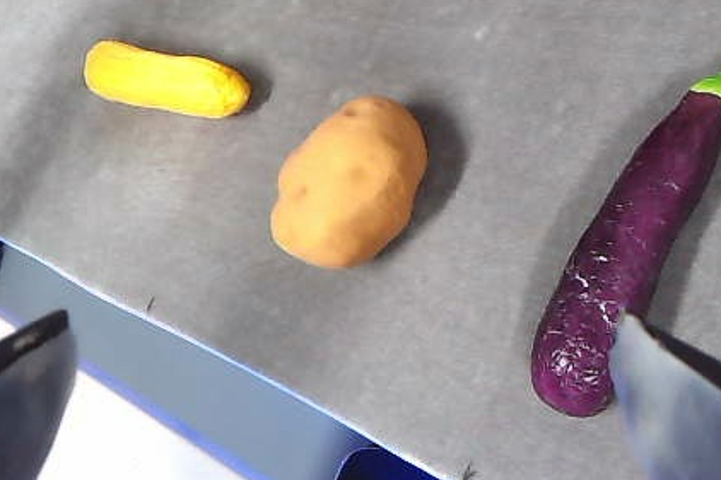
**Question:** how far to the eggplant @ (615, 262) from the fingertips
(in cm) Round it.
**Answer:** 20 centimeters

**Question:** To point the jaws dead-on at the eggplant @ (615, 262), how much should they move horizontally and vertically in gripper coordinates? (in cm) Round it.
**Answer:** right 11 centimeters, down 7 centimeters

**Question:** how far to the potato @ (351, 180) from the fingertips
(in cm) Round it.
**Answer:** 23 centimeters

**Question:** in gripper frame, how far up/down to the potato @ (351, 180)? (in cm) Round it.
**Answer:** down 6 centimeters

